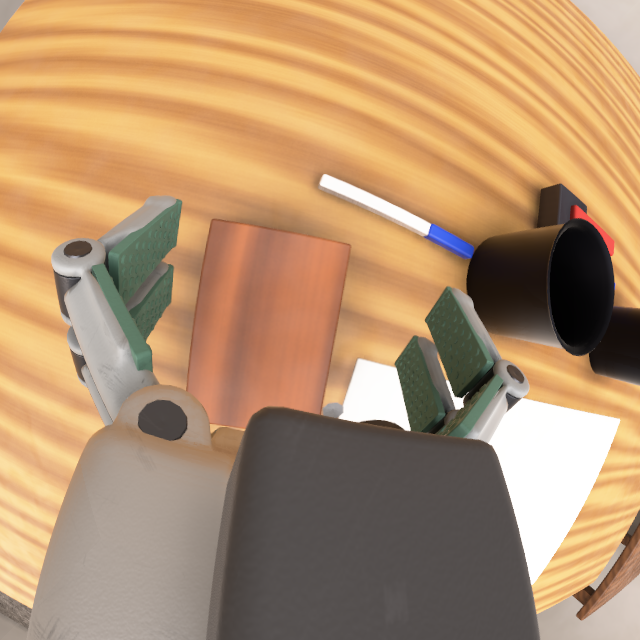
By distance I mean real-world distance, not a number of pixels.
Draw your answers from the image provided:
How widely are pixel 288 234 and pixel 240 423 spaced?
12.4 cm

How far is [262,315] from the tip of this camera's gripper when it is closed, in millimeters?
67

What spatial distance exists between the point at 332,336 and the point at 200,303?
8.5cm

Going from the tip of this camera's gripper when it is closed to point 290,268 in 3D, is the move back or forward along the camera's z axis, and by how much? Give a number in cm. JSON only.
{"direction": "forward", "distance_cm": 6.0}

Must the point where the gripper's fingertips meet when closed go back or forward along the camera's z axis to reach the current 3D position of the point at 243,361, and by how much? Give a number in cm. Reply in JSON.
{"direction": "forward", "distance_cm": 6.0}

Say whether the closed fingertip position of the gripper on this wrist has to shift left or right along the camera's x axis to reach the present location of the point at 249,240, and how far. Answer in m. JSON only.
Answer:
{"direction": "left", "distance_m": 0.036}

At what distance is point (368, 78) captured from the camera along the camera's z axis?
239 mm

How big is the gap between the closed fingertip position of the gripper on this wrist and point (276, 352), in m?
0.074

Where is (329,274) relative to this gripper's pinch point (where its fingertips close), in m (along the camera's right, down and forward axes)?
(0.013, -0.016, 0.065)

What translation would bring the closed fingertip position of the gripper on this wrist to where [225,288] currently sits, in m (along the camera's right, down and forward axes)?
(-0.050, -0.007, 0.054)

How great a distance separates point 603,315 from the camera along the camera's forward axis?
0.202m

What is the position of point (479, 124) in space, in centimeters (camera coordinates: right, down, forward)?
(16.5, -20.3, 26.5)

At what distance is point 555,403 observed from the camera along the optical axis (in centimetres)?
32.0

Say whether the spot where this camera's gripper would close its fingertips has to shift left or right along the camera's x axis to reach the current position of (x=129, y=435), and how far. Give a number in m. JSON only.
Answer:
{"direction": "left", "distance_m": 0.022}

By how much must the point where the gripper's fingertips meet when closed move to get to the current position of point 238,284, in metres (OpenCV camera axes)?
(-0.042, -0.009, 0.055)

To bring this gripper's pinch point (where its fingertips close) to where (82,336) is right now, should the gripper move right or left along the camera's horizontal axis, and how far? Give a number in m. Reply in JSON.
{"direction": "left", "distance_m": 0.046}

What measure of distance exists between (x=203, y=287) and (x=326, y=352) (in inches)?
3.41

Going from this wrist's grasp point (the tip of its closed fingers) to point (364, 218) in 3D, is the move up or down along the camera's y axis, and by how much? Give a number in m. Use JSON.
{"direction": "up", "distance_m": 0.070}

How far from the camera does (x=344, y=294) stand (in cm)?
25.4

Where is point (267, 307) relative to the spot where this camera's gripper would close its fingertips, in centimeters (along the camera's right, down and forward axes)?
(-2.5, 0.4, 6.0)
